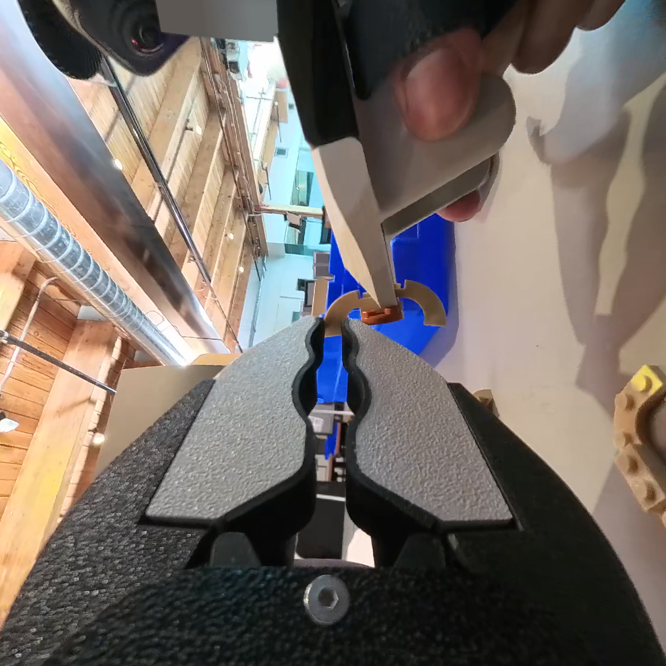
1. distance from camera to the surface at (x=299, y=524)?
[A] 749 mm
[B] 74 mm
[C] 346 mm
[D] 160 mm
B
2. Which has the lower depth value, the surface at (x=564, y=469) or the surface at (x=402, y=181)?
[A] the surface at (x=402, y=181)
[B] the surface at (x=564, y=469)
A
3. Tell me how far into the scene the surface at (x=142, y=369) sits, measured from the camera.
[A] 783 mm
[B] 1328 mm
A
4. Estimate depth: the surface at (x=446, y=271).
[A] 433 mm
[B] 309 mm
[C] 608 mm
B
